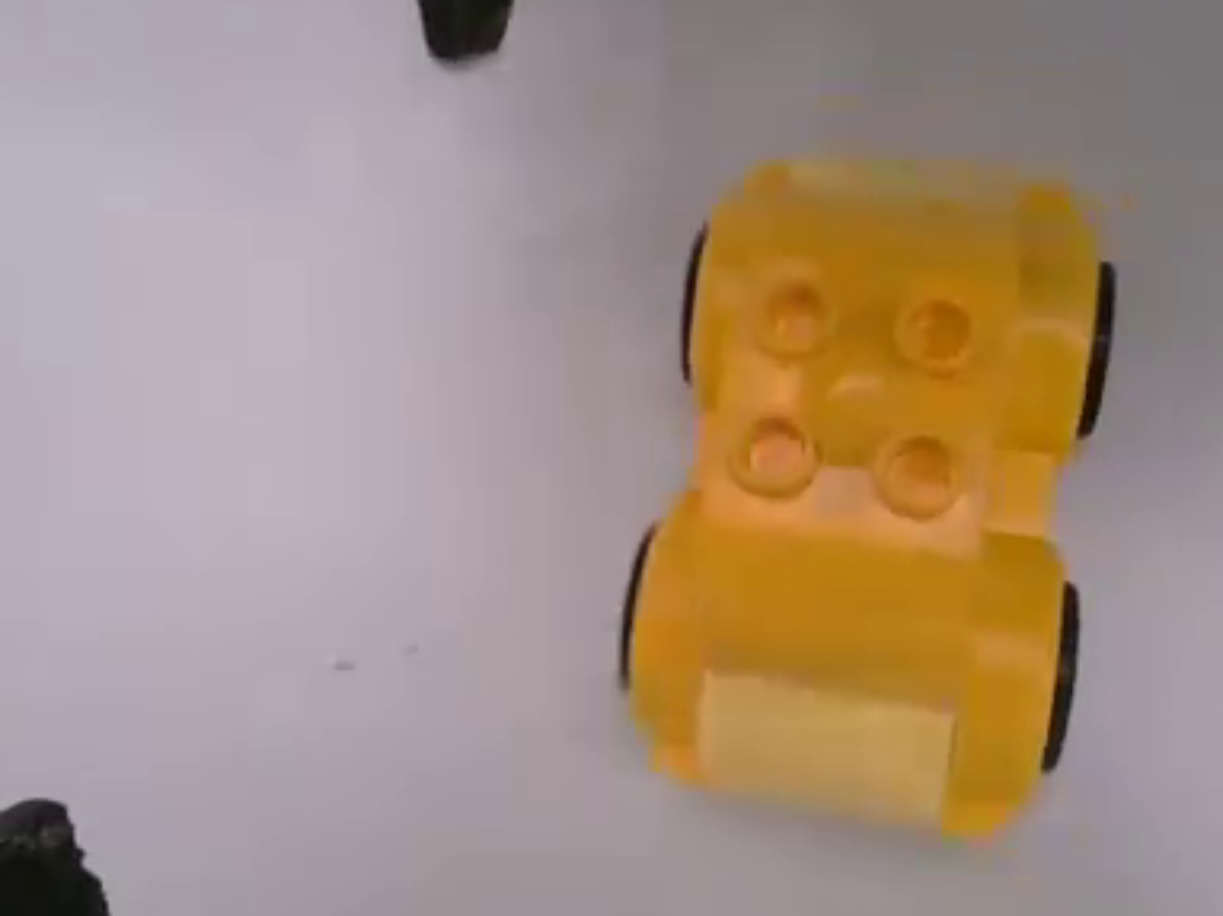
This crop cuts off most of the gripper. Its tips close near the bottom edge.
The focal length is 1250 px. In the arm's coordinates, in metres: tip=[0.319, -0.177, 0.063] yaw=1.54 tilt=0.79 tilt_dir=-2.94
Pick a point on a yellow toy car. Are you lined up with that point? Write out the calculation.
Yellow toy car: at (838, 639)
Going straight down, the gripper lands at: (844, 850)
Error right in the image ≈ 0.005 m
Error up in the image ≈ 0.025 m
Image right, in the arm's axes = (cos(yaw), sin(yaw)) = (cos(1.54), sin(1.54)) = (0.031, 1.000)
Image up, in the arm's axes = (-sin(yaw), cos(yaw)) = (-1.000, 0.031)
Move = error right × image right + error up × image up = 0.005 × (0.031, 1.000) + 0.025 × (-1.000, 0.031) = (-0.025, 0.006) m
Target = tip + move = (0.319, -0.177) + (-0.025, 0.006) = (0.294, -0.171) m
Distance to move = √((-0.025)² + 0.006²) = 0.026 m
Lined up (within 0.02 m)? 0.026 ≥ 0.02, so no
